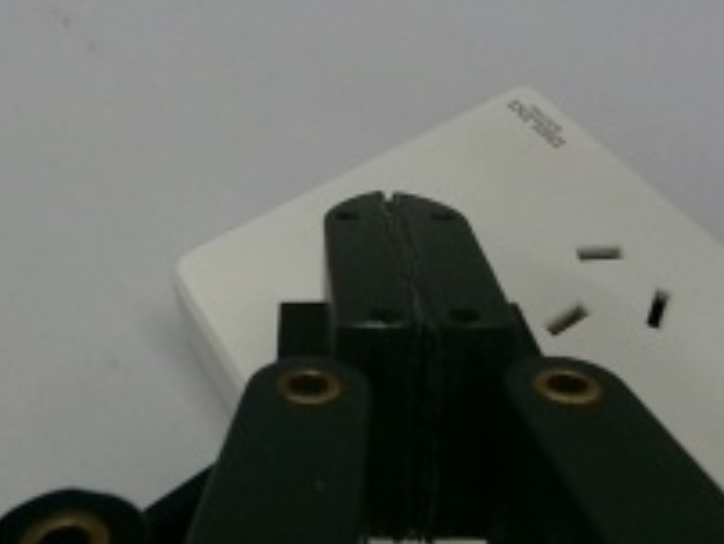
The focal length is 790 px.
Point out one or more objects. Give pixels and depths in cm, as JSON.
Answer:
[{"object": "power strip", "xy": [657, 253], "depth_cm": 14.1}]

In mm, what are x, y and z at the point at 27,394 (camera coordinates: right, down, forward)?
(-65, 24, 150)

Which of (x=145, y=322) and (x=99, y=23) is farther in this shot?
(x=99, y=23)

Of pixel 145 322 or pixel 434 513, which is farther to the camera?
pixel 145 322

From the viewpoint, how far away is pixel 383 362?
7.7cm

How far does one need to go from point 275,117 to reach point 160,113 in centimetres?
2.9

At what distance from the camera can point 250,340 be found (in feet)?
0.427

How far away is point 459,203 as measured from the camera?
147 millimetres

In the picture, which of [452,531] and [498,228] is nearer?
[452,531]

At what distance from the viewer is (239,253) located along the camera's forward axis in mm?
141

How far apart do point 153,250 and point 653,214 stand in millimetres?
102

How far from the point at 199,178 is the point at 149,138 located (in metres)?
0.019

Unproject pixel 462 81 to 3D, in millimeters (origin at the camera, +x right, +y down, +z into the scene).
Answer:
(26, -49, 200)

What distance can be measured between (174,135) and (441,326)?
130mm

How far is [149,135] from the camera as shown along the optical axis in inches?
7.43

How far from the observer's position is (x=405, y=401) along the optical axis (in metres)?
0.078

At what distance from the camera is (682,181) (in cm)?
18.2

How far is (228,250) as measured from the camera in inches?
5.55
